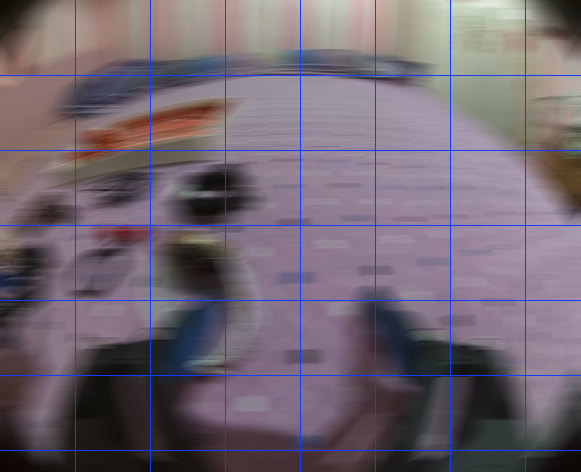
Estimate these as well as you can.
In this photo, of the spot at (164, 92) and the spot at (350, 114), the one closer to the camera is the spot at (350, 114).
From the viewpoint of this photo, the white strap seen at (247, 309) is 9.9 cm away.
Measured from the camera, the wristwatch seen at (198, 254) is 11.5 cm away.
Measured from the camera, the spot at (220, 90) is 60.7 cm away.
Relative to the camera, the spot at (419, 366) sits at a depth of 5.8 cm.
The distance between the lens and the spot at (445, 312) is 11.7 cm.
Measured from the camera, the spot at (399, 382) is 9.2 cm away.
